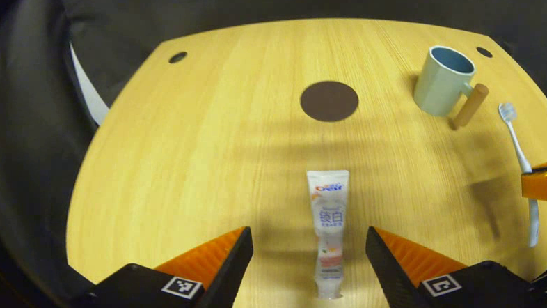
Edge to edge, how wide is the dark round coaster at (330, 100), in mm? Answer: 85 millimetres
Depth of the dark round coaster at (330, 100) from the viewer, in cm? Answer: 31.9 centimetres
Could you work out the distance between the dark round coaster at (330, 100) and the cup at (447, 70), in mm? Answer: 172 millimetres
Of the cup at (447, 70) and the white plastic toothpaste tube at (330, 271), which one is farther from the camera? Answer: the cup
